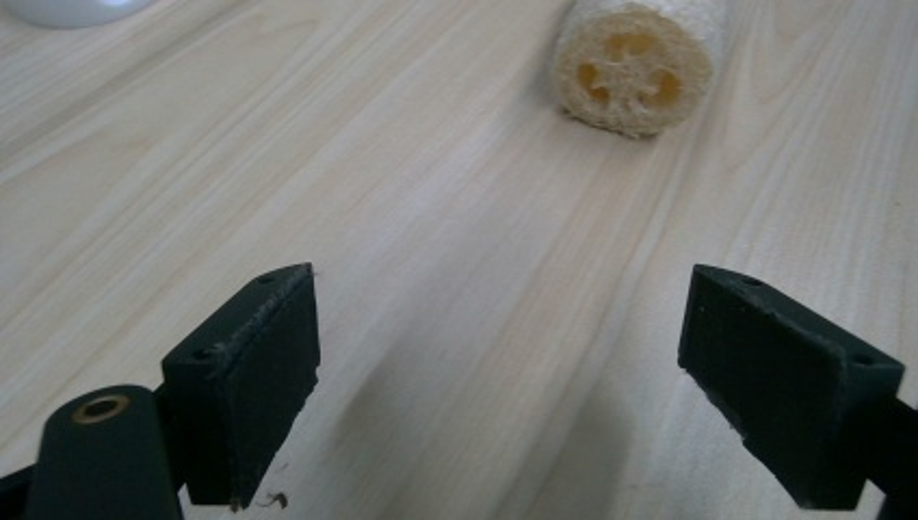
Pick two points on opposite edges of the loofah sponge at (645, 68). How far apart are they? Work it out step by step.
True span ≈ 4.6 cm
Edge pixels: (553, 68), (713, 68)
Apparent span = 713 − 553 = 160 px
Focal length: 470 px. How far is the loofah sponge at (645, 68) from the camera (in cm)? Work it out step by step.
Distance = focal length × true span ÷ apparent span = 470 × 4.6 ÷ 160 = 13.5 cm
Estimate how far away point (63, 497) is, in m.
0.046
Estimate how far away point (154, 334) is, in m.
0.125
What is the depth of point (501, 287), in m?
0.134
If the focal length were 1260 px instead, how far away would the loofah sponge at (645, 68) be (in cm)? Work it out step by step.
Distance = focal length × true span ÷ apparent span = 1260 × 4.6 ÷ 160 = 36.2 cm
